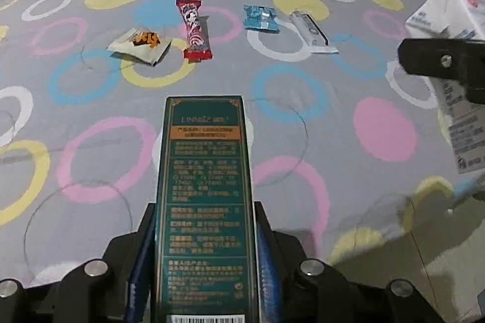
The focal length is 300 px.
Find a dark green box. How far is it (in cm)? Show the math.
Location: (204, 223)
Edge pixels: (154, 241), (256, 241)
Size in pixels = 256 - 154 = 102 px
True size: about 3.4 cm
Depth = focal length * true size / size in pixels = 300 * 3.4 / 102 = 10.0 cm
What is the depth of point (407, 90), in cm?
38.1
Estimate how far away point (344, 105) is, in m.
0.353
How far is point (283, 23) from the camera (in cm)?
46.9
